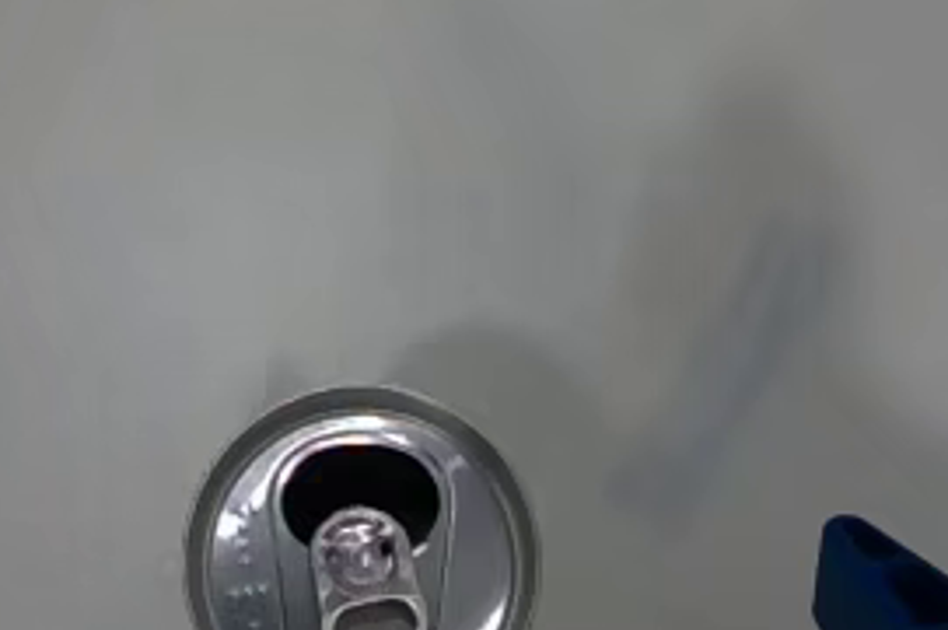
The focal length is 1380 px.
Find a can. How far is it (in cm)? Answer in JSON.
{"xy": [355, 568], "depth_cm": 20.1}
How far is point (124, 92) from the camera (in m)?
0.36
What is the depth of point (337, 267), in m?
0.33
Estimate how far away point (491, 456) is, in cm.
20.9
